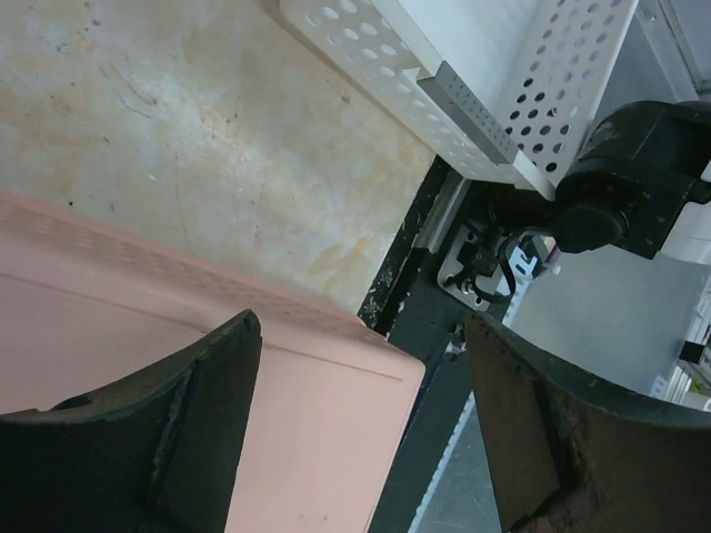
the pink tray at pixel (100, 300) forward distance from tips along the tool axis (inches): 0.3
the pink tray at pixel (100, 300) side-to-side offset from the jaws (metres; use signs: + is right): -0.094
